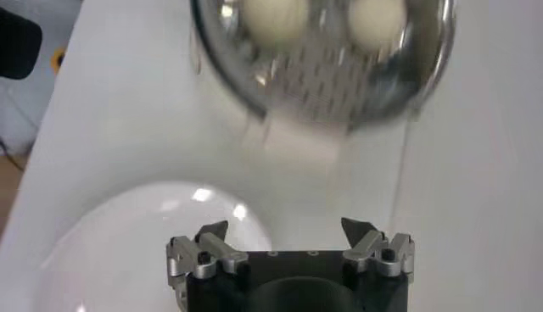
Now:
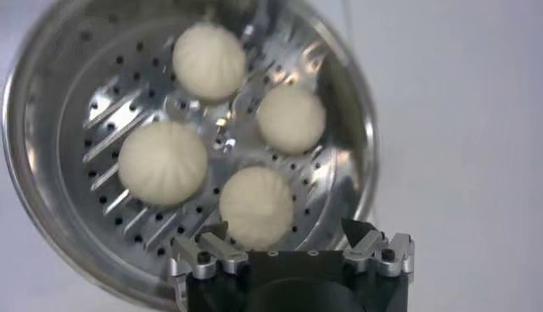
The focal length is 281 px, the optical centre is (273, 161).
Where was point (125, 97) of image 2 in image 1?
out of view
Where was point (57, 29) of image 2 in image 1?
out of view
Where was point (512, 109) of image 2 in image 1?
out of view
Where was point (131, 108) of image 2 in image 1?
out of view
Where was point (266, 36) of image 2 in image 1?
out of view
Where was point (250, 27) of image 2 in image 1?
out of view
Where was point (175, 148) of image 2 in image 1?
out of view
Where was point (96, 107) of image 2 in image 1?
out of view
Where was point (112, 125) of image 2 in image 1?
out of view
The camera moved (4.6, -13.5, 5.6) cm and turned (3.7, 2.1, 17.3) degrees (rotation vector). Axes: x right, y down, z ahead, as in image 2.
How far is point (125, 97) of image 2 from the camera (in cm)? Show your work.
Match in image 1: out of view, so can't triangulate
Depth ≈ 27.2 cm
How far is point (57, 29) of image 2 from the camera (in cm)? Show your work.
Match in image 1: out of view, so can't triangulate
Depth ≈ 20.2 cm
